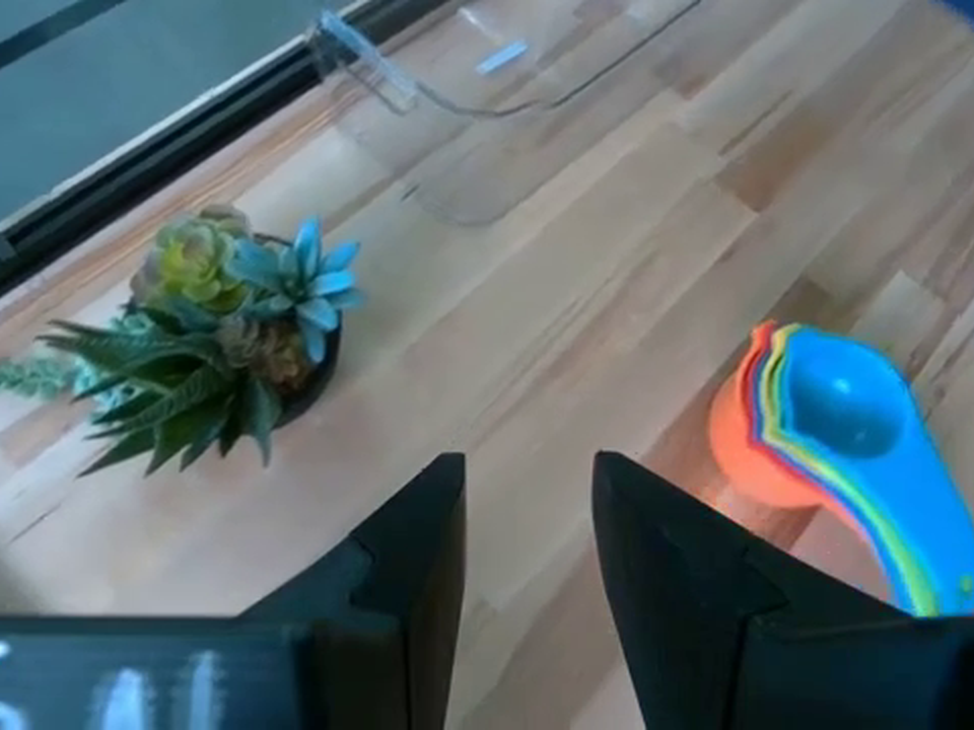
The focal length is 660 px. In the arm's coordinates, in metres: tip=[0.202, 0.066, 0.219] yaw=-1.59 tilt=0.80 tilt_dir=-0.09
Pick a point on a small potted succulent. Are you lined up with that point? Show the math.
Small potted succulent: pixel (203, 368)
Going straight down, the gripper lands at: (466, 617)
Offset right in the image ≈ -0.111 m
Offset up in the image ≈ 0.084 m
Image right, in the arm's axes = (cos(yaw), sin(yaw)) = (cos(-1.59), sin(-1.59)) = (-0.019, -1.000)
Image up, in the arm's axes = (-sin(yaw), cos(yaw)) = (1.000, -0.019)
Move = offset right · image right + offset up · image up = -0.111 · (-0.019, -1.000) + 0.084 · (1.000, -0.019) = (0.086, 0.109) m
New position = tip + move = (0.202, 0.066) + (0.086, 0.109) = (0.288, 0.175) m
Distance to move = √(0.086² + 0.109²) = 0.139 m
Lined up (within 0.02 m)? 0.139 ≥ 0.02, so no
